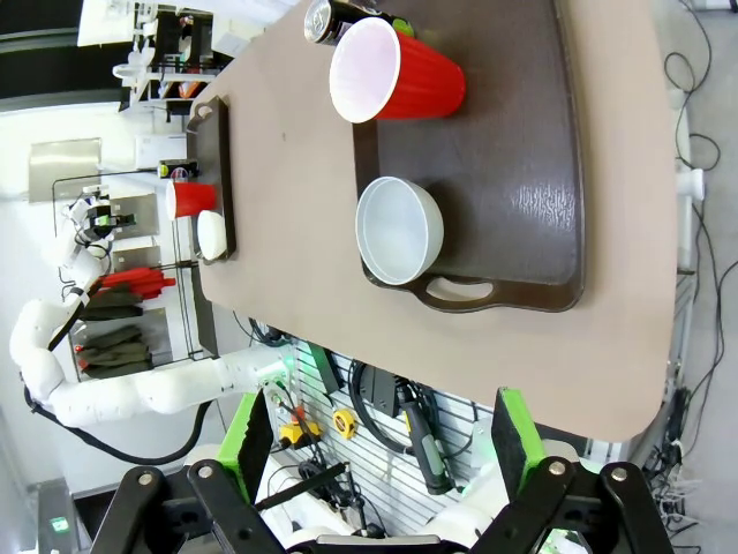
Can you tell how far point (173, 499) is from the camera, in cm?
approximately 10.6 centimeters
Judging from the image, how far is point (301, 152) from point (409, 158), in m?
approximately 0.251 meters
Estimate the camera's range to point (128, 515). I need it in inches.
approximately 3.5 inches
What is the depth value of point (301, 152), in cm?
approximately 64.6 centimeters
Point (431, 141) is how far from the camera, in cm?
approximately 43.4 centimeters
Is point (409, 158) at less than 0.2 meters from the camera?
nope
